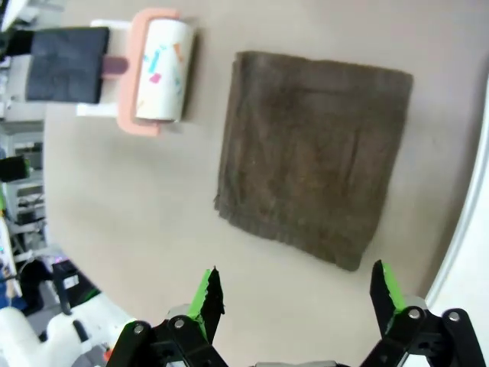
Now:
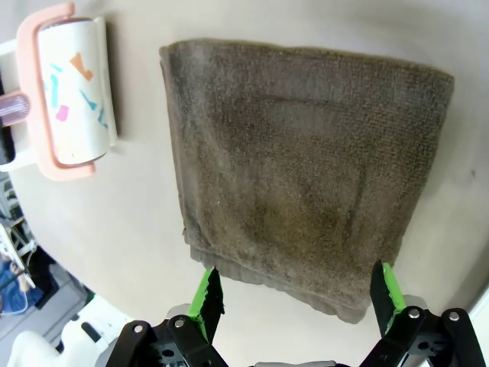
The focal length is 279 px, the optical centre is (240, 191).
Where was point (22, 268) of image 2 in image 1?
[14, 274]
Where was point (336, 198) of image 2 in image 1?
[338, 156]
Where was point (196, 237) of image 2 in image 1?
[228, 196]
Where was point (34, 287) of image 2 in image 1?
[20, 295]
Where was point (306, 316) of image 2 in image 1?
[306, 285]
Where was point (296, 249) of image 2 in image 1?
[308, 199]
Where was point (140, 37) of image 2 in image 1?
[219, 48]
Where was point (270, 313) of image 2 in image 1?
[274, 284]
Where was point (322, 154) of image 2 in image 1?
[331, 125]
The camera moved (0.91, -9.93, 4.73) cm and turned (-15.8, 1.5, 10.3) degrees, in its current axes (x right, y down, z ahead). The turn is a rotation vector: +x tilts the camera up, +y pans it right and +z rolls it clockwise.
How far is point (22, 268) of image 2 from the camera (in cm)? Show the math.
In image 1: (14, 274)
Lens distortion: too large to triangulate
Estimated depth ≈ 153.9 cm
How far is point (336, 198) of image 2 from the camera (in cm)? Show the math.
In image 1: (338, 156)
Lens distortion: too large to triangulate
Estimated depth ≈ 14.5 cm
